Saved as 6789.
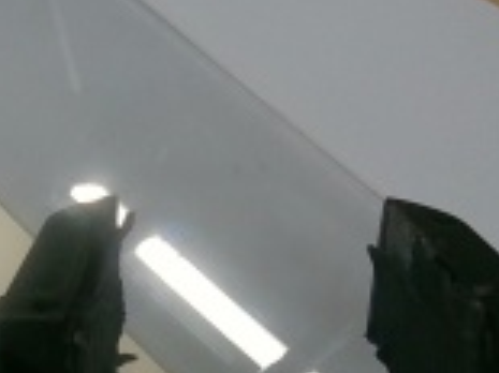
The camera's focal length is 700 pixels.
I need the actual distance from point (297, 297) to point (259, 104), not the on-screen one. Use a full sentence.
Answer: The actual distance between point (297, 297) and point (259, 104) is close to 6.9 cm.
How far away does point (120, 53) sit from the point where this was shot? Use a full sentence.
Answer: Seen from the camera, point (120, 53) lies at a depth of 23.8 cm.
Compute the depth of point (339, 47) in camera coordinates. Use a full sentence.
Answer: From the look of it, point (339, 47) is 24.5 cm from the camera.
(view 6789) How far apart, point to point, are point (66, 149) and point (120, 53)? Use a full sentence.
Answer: A string stretched from point (66, 149) to point (120, 53) would measure 4.5 cm.
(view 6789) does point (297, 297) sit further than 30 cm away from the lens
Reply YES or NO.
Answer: NO
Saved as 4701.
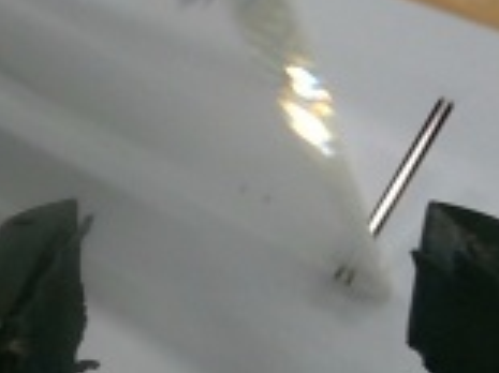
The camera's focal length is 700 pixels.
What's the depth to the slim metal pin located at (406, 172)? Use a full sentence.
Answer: Relative to the camera, the slim metal pin located at (406, 172) sits at a depth of 29.6 cm.
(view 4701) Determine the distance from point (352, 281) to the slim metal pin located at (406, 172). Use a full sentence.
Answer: distance from point (352, 281) to the slim metal pin located at (406, 172) is roughly 6.4 cm
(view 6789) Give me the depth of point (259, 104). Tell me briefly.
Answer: Along the camera's viewing axis, point (259, 104) is 22.7 cm out.
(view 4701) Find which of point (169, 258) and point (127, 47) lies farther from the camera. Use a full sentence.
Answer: Comparing how far point (169, 258) and point (127, 47) are from the camera, the farther is point (127, 47).
